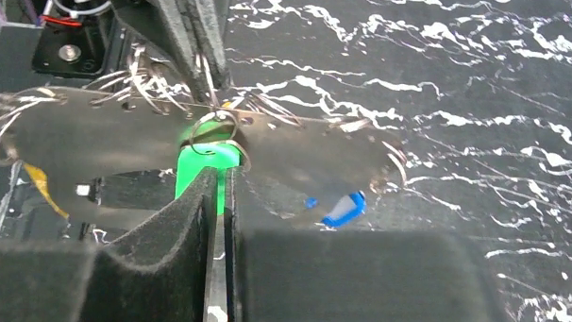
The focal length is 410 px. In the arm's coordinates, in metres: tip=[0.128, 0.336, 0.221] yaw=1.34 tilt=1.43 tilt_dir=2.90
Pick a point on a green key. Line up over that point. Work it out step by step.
Green key: at (204, 162)
Going straight down, the gripper lands at: (219, 174)
Offset right in the image ~ -0.006 m
Offset up in the image ~ 0.000 m
Image right, in the arm's axes = (cos(yaw), sin(yaw)) = (cos(1.34), sin(1.34)) = (0.229, 0.973)
Image up, in the arm's axes = (-sin(yaw), cos(yaw)) = (-0.973, 0.229)
Move = offset right * image right + offset up * image up = -0.006 * (0.229, 0.973) + 0.000 * (-0.973, 0.229) = (-0.001, -0.006) m
New position = tip + move = (0.128, 0.336) + (-0.001, -0.006) = (0.127, 0.330) m
Distance to move = sqrt((-0.001)**2 + (-0.006)**2) = 0.006 m
Lined up to begin with (within 0.02 m)? 0.006 < 0.02, so yes
